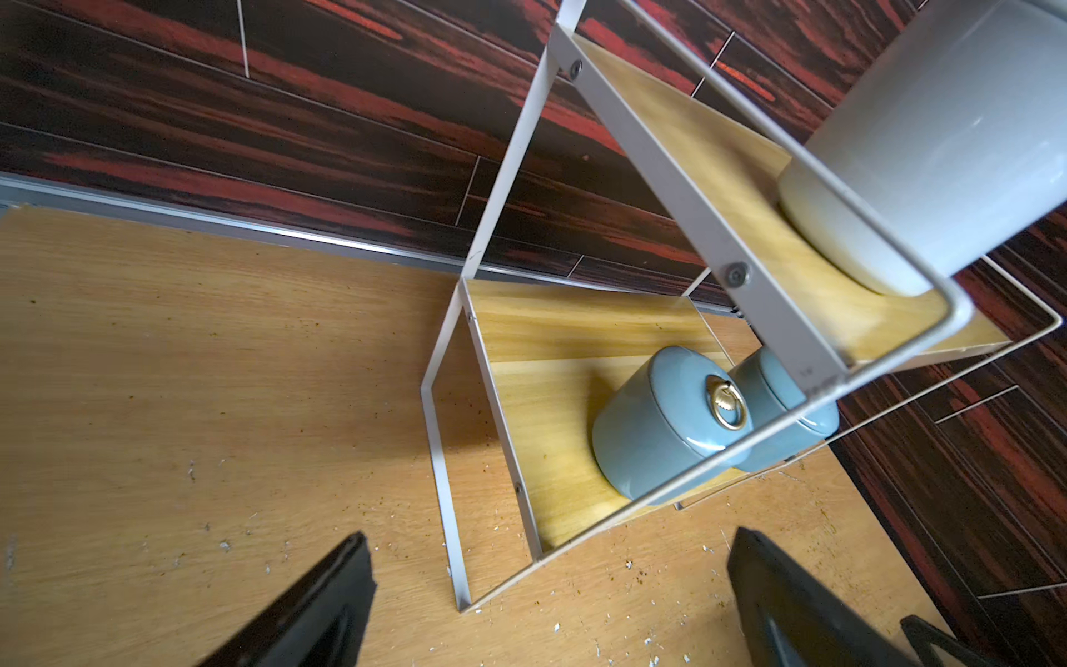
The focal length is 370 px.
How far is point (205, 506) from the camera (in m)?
0.28
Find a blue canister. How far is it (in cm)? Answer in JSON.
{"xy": [676, 413], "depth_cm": 20.3}
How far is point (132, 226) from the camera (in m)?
0.38
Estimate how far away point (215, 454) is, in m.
0.30
